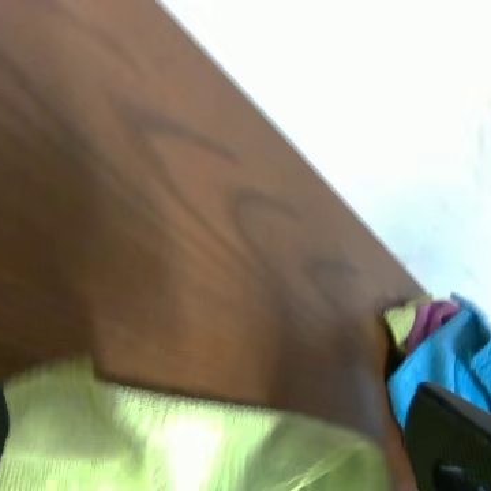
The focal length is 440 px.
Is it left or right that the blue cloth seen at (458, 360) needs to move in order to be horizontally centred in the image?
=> left
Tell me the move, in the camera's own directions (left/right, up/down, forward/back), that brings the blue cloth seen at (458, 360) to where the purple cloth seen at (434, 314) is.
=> 3 millimetres to the left / 39 millimetres up / 41 millimetres forward
